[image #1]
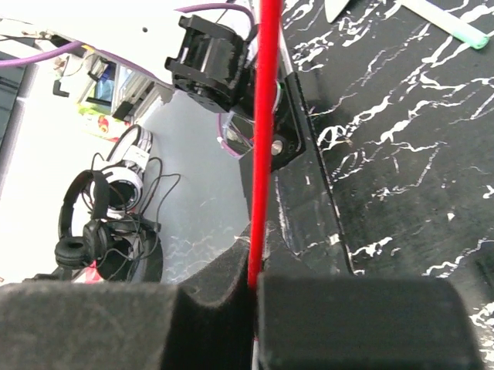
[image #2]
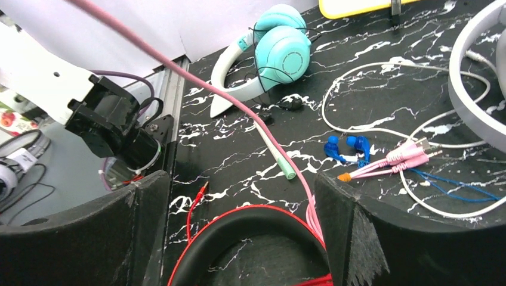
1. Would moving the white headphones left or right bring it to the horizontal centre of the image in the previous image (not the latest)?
right
